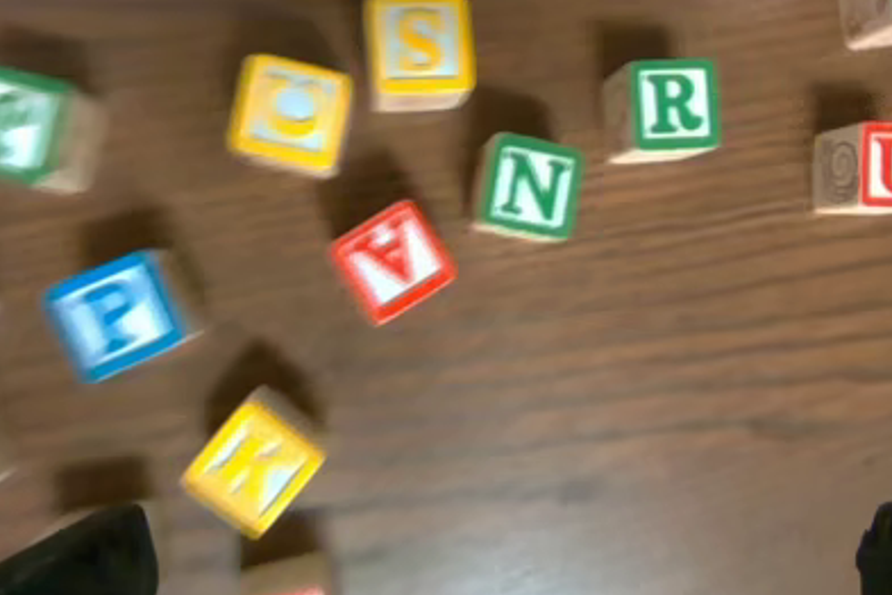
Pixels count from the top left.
Q: What offset, measured in the gripper's frame, separates the fingertips from the green-topped cube at [23, 128], in centimeters? Answer in JSON. Use signs: + is right and up and forward.
A: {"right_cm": -13.5, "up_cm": 2.0, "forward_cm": 13.5}
Q: Which way should the end effector shift to line up with the yellow-edged cube at [416, 26], left or right? Answer in JSON.
A: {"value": "left"}
Q: What forward distance along the approach axis separates the fingertips from the yellow-topped cube at [296, 98], in centimeters? Answer in JSON.
A: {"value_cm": 15.2}
Q: vertical offset, wrist-cam image, gripper line to the yellow-topped cube at [296, 98]
Answer in centimeters. Answer in JSON. Count up as positive.
A: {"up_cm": 2.5}
Q: Is the yellow-topped cube at [296, 98] on the left or right of the gripper as seen in the photo? Answer in JSON.
A: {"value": "left"}
Q: What is the projected distance from the fingertips to the yellow-edged cube at [416, 26] along the approach direction, in centimeters? Answer in JSON.
A: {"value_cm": 16.8}
Q: Up or down in my own frame, to aim at the yellow-edged cube at [416, 26]? Answer in JSON.
A: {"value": "up"}
